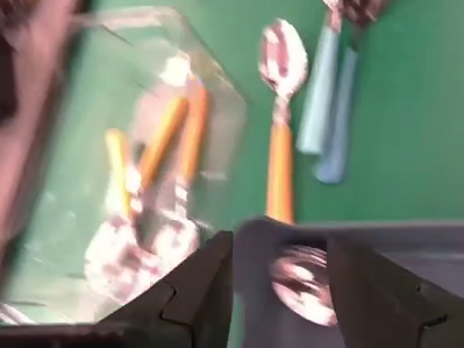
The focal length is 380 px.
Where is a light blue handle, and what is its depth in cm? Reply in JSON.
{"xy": [332, 164], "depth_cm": 29.5}
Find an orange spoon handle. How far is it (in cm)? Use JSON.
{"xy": [175, 113], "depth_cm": 38.6}
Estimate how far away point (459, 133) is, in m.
0.260
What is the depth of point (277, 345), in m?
0.273
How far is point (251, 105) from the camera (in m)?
0.354
